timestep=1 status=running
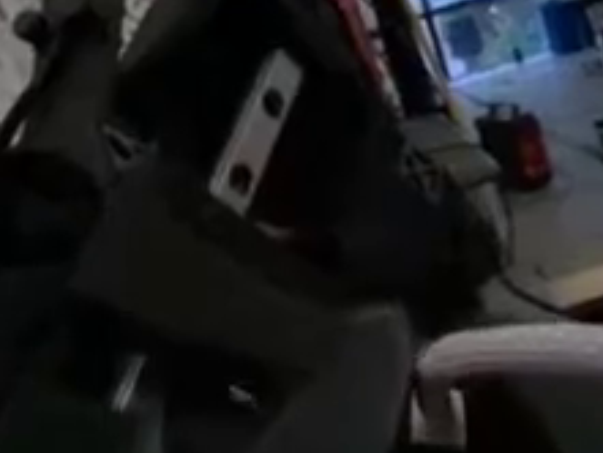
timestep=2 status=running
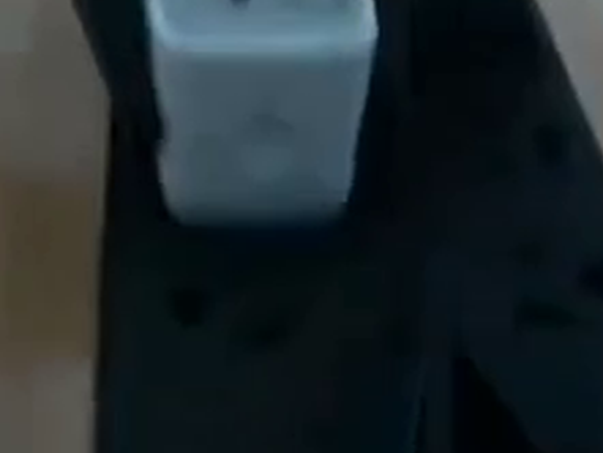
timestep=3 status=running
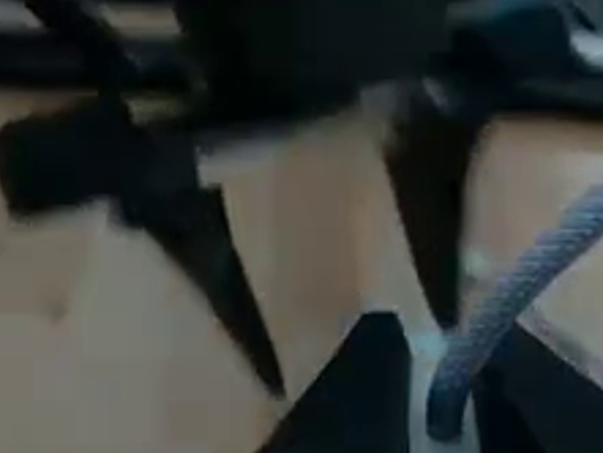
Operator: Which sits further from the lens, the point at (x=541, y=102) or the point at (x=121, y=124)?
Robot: The point at (x=541, y=102).
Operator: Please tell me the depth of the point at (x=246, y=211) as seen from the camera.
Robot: 467mm.
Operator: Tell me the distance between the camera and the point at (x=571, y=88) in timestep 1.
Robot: 4612mm.
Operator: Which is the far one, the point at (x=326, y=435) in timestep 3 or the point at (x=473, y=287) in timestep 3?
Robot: The point at (x=473, y=287) in timestep 3.
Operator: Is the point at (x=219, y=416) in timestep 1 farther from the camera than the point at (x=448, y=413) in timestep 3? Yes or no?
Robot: Yes.
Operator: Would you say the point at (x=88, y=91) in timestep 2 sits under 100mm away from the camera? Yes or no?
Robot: No.
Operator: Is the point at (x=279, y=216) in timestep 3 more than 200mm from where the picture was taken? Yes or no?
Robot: Yes.
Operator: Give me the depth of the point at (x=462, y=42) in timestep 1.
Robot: 4824mm.
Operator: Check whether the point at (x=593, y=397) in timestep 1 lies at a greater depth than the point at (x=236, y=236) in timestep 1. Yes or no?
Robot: No.
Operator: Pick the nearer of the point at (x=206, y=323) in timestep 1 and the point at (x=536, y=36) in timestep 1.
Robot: The point at (x=206, y=323) in timestep 1.
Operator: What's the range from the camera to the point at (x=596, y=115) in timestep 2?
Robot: 216mm.
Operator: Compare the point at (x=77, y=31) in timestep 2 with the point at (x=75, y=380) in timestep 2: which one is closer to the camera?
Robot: The point at (x=75, y=380) in timestep 2.
